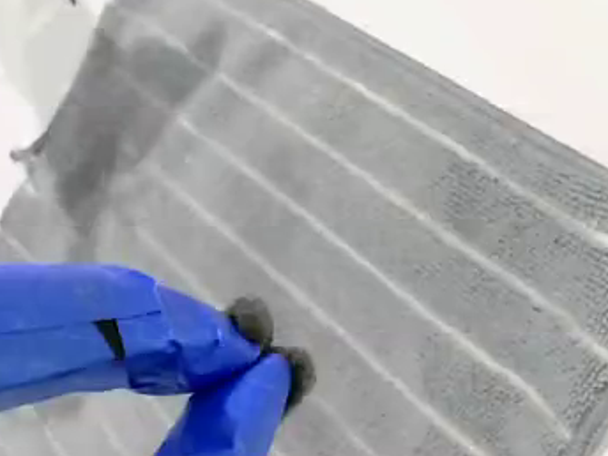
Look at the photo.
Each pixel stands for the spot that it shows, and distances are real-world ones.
- how far is it the point at x=121, y=400 to the point at x=301, y=255
Reply in plain English.
- From the point at x=121, y=400 to the point at x=301, y=255 it is 12 centimetres.
- Point to the towel, then give the depth in cm.
- x=472, y=264, 25 centimetres
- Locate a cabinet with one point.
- I can't tell, because I don't see any cabinet.
